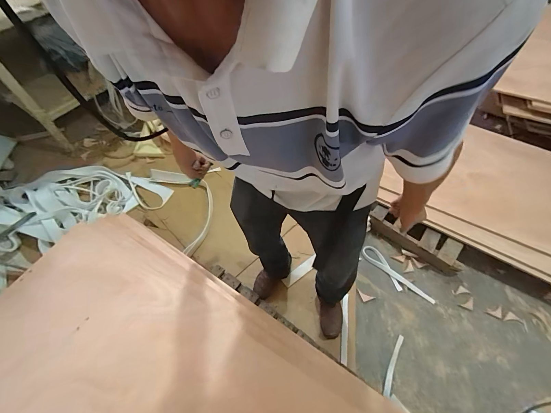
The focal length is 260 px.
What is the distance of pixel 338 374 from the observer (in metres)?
0.817

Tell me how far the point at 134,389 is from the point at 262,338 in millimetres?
385

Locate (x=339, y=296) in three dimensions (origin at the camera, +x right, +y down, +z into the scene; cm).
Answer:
(27.4, 38.5, 111.1)

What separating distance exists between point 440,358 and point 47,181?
230.3 centimetres

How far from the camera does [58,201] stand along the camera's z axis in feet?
4.783

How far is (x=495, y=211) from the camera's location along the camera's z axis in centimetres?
137.0

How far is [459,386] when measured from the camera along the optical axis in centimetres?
108.1

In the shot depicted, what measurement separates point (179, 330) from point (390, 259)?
3.523ft

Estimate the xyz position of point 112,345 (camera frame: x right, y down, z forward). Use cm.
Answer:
(-51.1, 43.4, 81.0)

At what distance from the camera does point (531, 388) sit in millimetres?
1110

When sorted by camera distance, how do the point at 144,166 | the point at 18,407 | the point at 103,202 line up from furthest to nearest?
the point at 144,166, the point at 103,202, the point at 18,407

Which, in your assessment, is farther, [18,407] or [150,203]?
[150,203]

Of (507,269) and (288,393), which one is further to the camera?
(507,269)

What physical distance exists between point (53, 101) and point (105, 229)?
1078 millimetres

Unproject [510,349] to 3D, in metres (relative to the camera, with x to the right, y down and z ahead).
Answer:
(1.075, 0.658, 1.187)

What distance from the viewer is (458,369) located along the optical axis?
1113 millimetres

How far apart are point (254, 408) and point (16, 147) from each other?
228.5cm

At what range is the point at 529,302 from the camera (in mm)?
1304

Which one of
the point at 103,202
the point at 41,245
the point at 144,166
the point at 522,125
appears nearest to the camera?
the point at 41,245

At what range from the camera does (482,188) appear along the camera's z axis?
55.90 inches

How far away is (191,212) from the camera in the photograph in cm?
155.7

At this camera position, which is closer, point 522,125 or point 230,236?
point 230,236

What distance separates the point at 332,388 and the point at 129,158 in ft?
5.709
